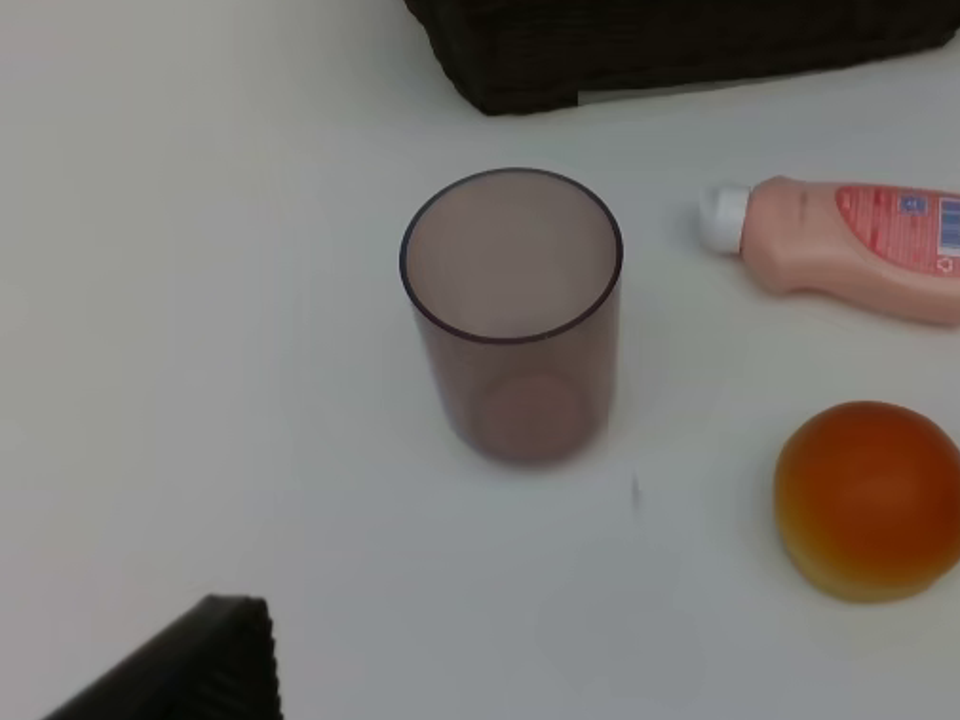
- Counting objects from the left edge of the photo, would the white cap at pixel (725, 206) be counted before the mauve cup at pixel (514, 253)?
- No
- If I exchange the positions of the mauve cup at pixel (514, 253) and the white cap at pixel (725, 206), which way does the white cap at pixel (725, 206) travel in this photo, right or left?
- Left
